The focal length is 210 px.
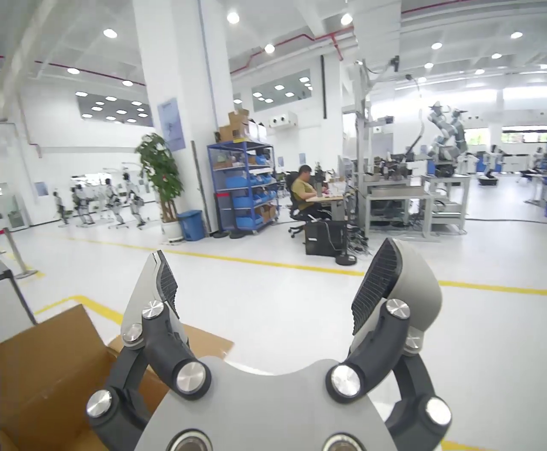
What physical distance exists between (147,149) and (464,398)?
13.073 feet

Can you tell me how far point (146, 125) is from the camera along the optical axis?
23.396 ft

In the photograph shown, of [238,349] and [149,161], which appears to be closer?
[238,349]

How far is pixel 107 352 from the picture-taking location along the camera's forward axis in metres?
0.467

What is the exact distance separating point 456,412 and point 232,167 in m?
3.680

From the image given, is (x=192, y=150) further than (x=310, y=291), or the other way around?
(x=192, y=150)

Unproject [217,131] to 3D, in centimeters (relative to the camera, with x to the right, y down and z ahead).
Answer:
(-94.8, -171.1, 372.8)

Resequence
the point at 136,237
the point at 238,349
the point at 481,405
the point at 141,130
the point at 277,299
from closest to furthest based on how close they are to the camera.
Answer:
the point at 481,405, the point at 238,349, the point at 277,299, the point at 136,237, the point at 141,130

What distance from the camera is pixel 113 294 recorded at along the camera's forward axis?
2165 mm

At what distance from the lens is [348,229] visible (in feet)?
8.742

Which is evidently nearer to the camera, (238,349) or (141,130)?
(238,349)

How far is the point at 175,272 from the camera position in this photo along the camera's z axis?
2634 millimetres

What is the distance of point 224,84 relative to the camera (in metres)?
3.814

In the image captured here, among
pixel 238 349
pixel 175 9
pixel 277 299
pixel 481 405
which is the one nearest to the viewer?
pixel 481 405

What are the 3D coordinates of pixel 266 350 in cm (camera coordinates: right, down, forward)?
(-2.0, 82.9, 139.7)

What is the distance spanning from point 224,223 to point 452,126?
377.9 cm

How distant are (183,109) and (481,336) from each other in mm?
4225

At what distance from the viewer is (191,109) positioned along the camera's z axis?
3.287 metres

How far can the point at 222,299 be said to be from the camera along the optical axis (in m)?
1.997

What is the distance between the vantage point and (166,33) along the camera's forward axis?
2998 millimetres

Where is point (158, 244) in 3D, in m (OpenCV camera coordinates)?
(-1.971, 0.328, 3.689)

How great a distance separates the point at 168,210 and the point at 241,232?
4.393ft

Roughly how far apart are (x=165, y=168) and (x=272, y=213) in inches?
86.29
